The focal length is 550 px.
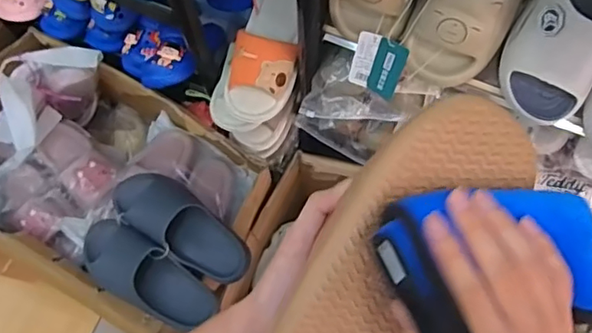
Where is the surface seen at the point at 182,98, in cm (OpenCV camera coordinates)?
(-22.9, -13.7, 109.9)

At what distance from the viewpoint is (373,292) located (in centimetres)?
36.2

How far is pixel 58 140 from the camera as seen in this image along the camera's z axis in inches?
44.74

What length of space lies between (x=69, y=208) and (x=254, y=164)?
0.40 m

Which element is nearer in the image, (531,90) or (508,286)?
(508,286)

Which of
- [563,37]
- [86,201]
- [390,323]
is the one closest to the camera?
[390,323]

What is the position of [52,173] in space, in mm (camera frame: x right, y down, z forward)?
(-502, 15, 1125)

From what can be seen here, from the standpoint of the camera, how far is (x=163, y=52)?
964mm

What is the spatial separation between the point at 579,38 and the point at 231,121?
57.2 centimetres

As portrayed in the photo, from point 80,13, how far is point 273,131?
0.44m

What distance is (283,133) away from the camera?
1094 mm

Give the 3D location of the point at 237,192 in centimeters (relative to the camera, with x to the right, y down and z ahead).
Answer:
(-11.7, 5.3, 108.5)

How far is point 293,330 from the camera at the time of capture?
13.82 inches

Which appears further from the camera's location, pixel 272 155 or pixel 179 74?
pixel 272 155

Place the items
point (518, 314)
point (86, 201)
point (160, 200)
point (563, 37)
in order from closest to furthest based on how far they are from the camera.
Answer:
point (518, 314) → point (563, 37) → point (160, 200) → point (86, 201)

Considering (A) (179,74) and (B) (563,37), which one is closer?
(B) (563,37)

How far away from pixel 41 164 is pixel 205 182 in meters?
0.36

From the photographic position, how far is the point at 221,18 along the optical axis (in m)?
1.10

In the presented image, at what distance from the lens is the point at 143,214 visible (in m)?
0.94

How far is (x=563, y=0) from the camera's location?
64.7 cm

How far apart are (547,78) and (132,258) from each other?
68.5 cm

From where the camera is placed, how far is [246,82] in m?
0.90

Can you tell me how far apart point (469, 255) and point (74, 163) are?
36.98 inches
